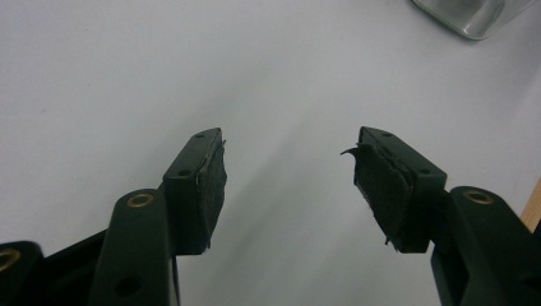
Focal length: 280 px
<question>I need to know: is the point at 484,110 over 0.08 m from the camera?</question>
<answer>Yes.</answer>
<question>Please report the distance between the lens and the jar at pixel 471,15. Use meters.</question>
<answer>Roughly 0.211 m.</answer>
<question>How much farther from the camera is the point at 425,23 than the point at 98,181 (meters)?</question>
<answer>Roughly 0.048 m.</answer>
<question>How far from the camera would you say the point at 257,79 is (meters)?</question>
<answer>Roughly 0.182 m.</answer>
